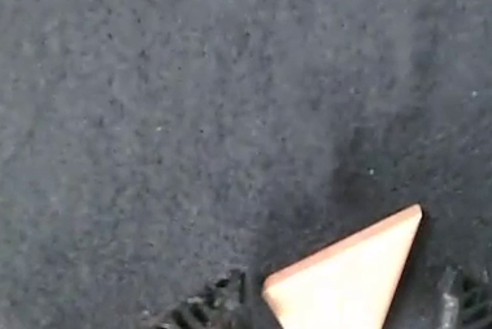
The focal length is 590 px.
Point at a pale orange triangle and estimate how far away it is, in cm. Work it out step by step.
Position in the image: (344, 293)
Endpoints: (271, 274), (386, 316)
Size in pixels = sqrt((386 - 271)**2 + (316 - 274)**2) = 122 px
Actual size ~ 2.6 cm
Depth = focal length * actual size / size in pixels = 590 * 2.6 / 122 = 12.6 cm
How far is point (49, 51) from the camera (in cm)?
11.9
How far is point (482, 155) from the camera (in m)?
0.115
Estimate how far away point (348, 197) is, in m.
0.121
